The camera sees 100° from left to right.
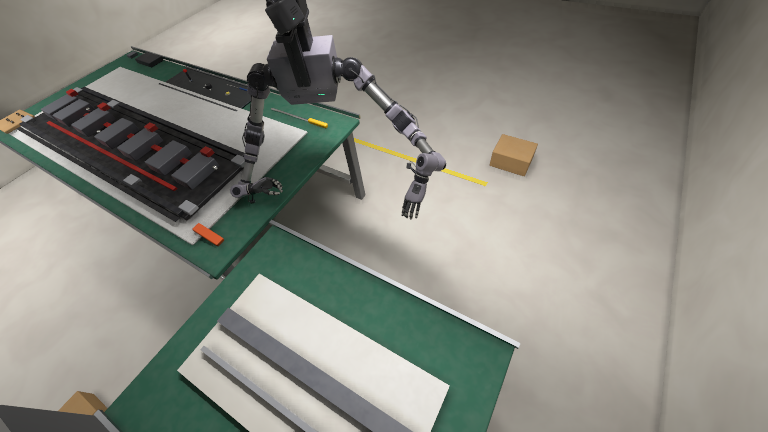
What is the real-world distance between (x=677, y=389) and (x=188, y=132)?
10.726 feet

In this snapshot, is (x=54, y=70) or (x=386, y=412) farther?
(x=54, y=70)

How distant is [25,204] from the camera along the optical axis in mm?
3208

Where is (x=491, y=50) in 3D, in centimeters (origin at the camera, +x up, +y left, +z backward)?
(209.9, -136.3, -412.0)

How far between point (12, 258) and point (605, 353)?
184.02 inches

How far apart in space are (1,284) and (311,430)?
3.267m

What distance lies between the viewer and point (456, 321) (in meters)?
1.410

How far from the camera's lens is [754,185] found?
1.793 meters

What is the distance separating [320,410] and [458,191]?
205.7cm

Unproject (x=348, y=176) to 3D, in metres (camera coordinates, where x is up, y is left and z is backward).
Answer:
(0.330, 0.296, -2.711)

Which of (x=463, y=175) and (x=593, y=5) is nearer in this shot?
(x=463, y=175)

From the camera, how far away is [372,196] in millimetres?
2873

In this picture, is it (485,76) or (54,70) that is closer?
(485,76)

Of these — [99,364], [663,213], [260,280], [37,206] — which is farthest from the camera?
[37,206]

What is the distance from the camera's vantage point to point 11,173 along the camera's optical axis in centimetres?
340.7

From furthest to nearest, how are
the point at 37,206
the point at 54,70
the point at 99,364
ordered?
1. the point at 54,70
2. the point at 37,206
3. the point at 99,364

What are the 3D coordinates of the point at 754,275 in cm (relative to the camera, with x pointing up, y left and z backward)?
(-28.1, -174.7, -153.2)

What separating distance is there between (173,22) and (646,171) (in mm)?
6953

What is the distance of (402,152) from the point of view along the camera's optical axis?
3.169 metres

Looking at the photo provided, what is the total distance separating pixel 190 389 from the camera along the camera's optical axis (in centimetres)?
134.3

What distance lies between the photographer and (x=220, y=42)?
16.187 feet

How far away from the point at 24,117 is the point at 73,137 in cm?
61.1

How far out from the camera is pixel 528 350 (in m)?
2.025
